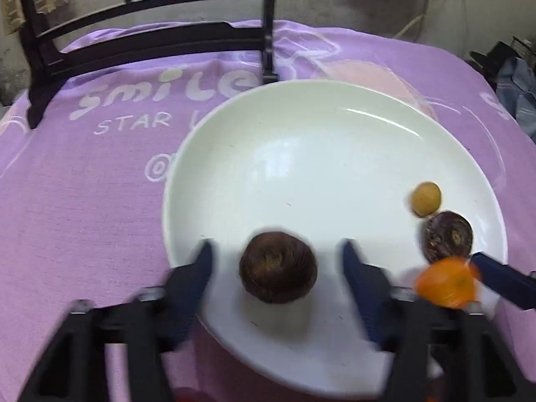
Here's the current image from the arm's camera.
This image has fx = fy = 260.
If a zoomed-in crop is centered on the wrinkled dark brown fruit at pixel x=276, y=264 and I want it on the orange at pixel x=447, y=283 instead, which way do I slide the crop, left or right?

right

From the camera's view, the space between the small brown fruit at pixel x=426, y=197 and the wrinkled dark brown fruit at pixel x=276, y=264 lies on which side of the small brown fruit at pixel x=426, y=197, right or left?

left

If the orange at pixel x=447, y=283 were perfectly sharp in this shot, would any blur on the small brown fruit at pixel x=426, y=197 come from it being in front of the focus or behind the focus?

behind the focus

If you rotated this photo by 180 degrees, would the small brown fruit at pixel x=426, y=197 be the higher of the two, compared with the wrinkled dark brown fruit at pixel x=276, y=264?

no

